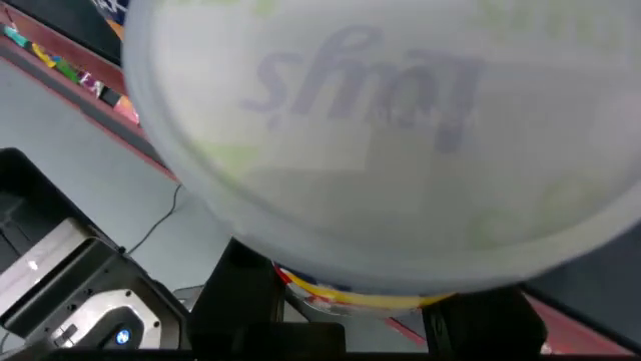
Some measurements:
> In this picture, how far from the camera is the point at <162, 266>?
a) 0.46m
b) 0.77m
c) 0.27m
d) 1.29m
d
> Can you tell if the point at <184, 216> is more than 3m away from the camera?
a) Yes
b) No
b
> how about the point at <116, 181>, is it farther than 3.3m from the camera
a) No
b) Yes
a
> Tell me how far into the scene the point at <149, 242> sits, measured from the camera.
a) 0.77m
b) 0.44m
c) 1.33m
c
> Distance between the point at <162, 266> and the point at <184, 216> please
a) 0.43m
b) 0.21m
b
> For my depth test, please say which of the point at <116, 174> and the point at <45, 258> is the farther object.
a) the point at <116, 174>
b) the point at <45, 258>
a
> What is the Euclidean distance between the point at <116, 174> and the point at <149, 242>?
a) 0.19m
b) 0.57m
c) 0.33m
c
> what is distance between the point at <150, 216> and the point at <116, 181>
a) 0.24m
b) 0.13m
a
